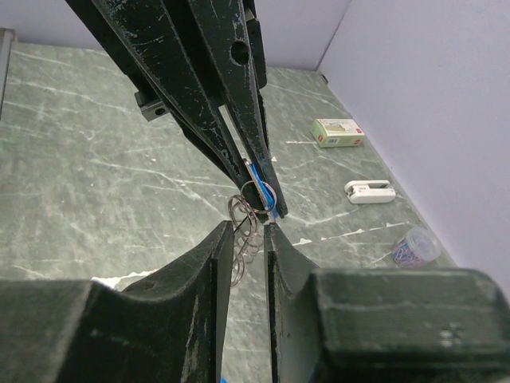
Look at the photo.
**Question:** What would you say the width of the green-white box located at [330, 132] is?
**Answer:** Approximately 61 millimeters.

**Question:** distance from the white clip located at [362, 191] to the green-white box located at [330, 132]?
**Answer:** It comes to 151 millimeters.

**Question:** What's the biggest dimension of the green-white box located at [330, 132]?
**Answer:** It's about 118 millimeters long.

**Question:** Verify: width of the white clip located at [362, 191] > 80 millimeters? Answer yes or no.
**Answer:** no

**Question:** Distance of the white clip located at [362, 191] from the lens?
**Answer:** Estimated at 590 millimeters.

